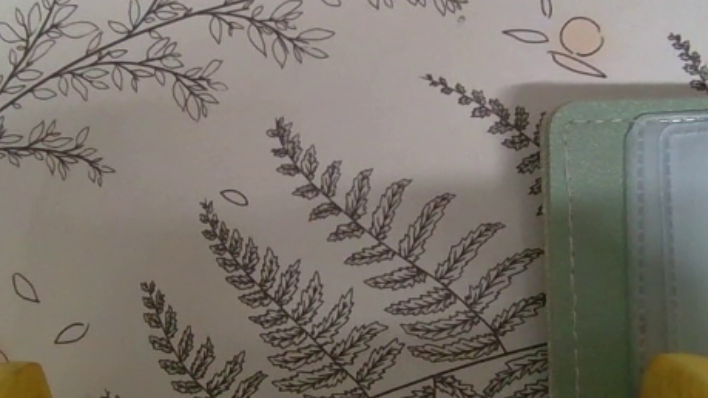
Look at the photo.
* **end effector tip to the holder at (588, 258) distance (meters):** 0.045
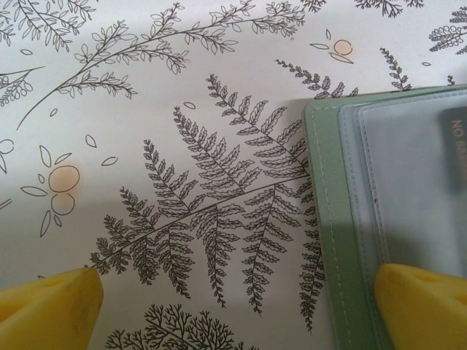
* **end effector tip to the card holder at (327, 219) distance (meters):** 0.036
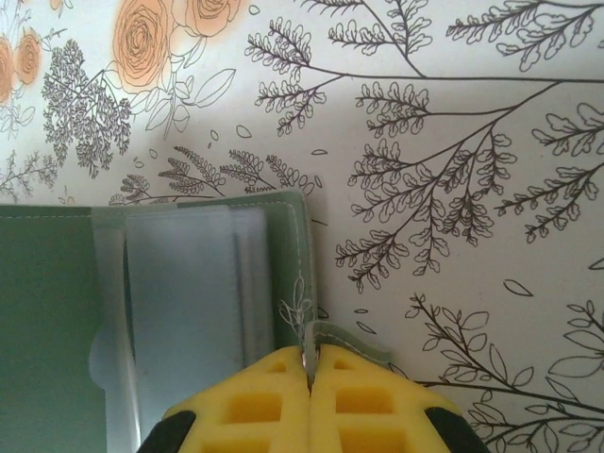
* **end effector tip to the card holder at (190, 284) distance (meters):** 0.043
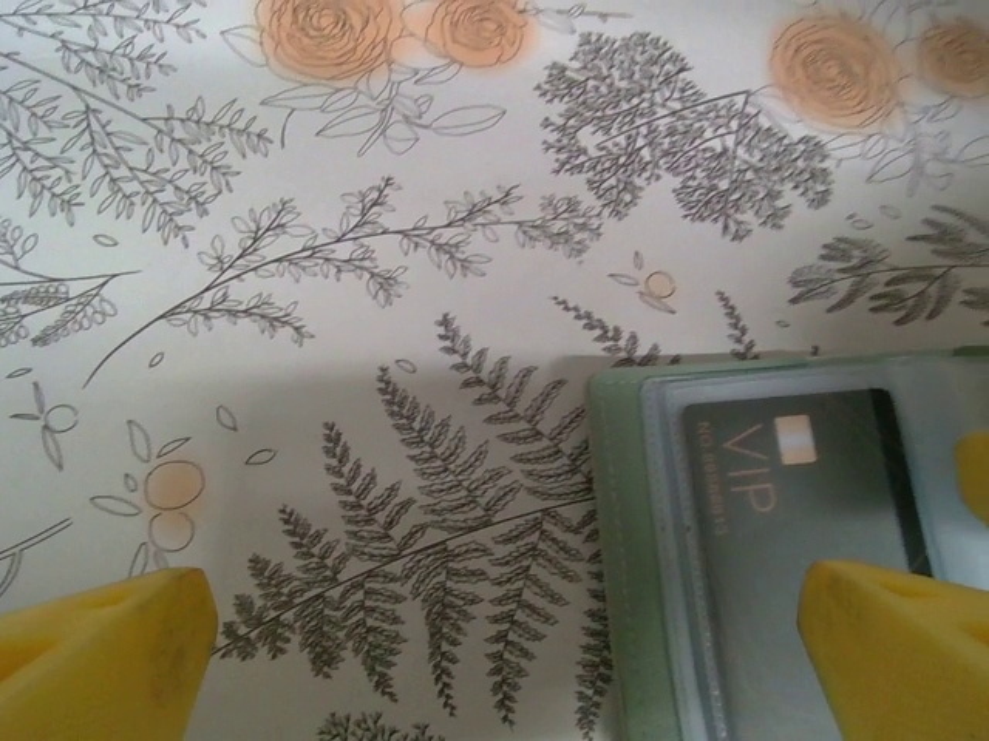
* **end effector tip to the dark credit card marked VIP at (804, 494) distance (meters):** 0.079
